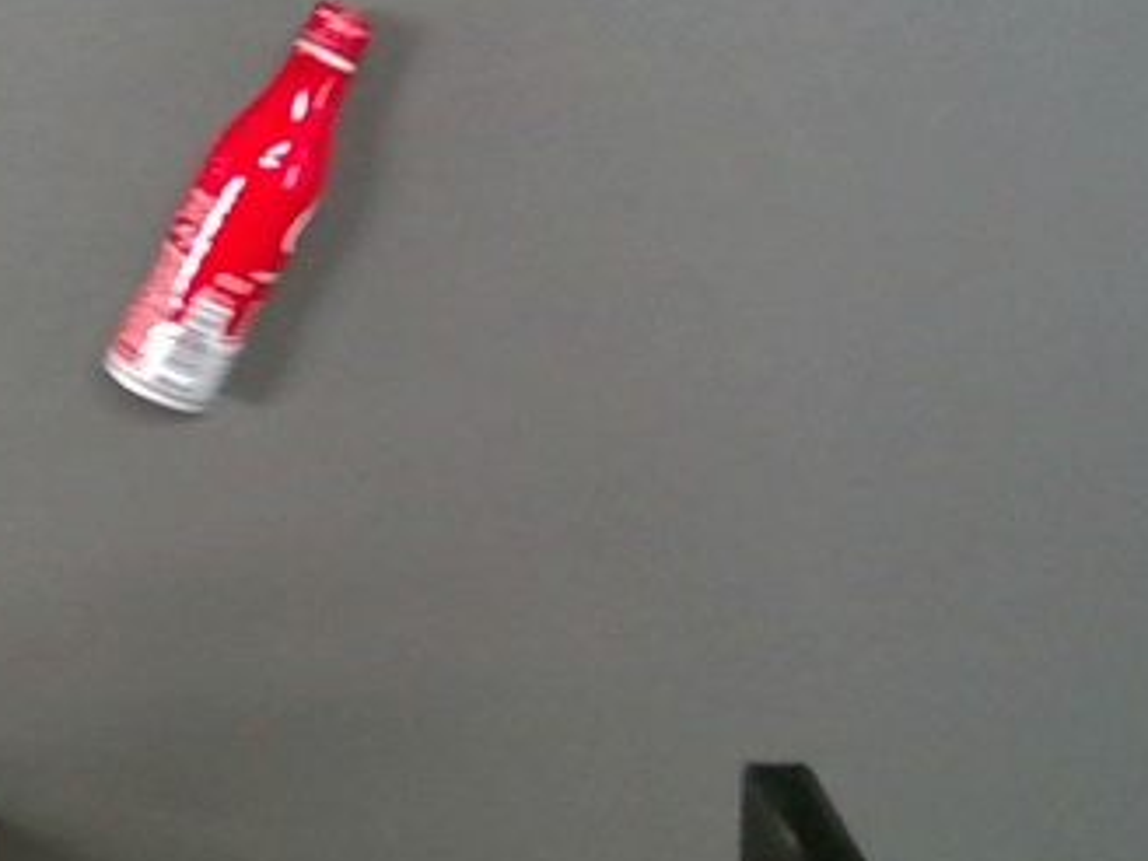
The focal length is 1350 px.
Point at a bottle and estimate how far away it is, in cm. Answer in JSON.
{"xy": [253, 194], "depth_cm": 57.1}
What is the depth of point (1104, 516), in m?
0.62
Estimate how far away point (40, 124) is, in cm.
62.0
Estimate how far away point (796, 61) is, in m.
0.60
